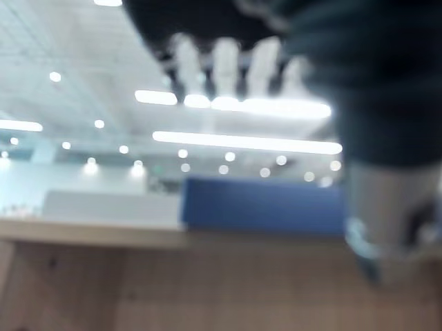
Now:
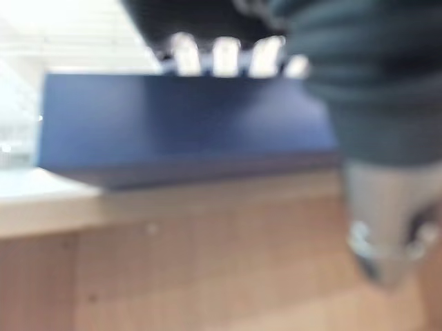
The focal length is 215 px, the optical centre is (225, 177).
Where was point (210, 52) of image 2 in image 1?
moved
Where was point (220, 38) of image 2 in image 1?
moved
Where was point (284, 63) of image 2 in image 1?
on the gripper
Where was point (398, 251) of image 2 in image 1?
moved
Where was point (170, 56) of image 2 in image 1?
on the gripper
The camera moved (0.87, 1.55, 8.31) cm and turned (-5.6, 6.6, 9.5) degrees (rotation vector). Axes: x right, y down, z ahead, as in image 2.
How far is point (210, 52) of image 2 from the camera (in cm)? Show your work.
Same point in image 1: it moved, so can't triangulate
Estimated depth ≈ 9.9 cm
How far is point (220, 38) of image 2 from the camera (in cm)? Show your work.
Same point in image 1: it moved, so can't triangulate
Estimated depth ≈ 9.4 cm
